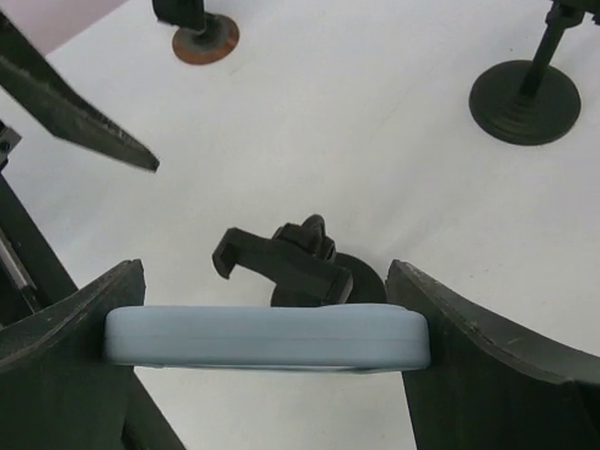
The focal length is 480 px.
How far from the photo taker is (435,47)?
1.953 ft

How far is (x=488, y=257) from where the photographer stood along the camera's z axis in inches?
18.49

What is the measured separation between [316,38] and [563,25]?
0.303 m

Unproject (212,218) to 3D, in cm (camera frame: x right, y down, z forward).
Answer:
(-9.7, -0.8, 52.3)

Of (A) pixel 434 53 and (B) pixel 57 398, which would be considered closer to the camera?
(B) pixel 57 398

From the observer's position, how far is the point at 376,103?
56.6 cm

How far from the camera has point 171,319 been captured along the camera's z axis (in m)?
0.099

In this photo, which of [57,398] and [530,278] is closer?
[57,398]

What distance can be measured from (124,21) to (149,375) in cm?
51.3

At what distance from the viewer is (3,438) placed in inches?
2.62

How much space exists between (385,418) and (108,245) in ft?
1.103

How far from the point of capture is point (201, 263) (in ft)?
1.641

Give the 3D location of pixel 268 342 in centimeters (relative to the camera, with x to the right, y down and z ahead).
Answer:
(-0.7, 2.4, 9.9)

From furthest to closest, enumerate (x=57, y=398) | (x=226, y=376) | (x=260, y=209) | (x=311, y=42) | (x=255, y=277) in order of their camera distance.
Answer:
(x=311, y=42) > (x=260, y=209) > (x=255, y=277) > (x=226, y=376) > (x=57, y=398)

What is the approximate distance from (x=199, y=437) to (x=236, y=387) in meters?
0.053

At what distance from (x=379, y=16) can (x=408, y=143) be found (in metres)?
0.206

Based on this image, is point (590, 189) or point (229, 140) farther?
point (229, 140)

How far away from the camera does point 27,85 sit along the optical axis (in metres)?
0.187

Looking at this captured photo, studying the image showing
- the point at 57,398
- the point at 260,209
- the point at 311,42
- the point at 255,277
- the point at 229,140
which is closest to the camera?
the point at 57,398

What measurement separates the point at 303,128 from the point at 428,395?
1.558 ft

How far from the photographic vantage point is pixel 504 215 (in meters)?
0.487

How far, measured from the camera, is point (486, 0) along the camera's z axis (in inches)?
24.46

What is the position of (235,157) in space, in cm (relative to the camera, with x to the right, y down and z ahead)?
(-7.5, -7.8, 55.5)
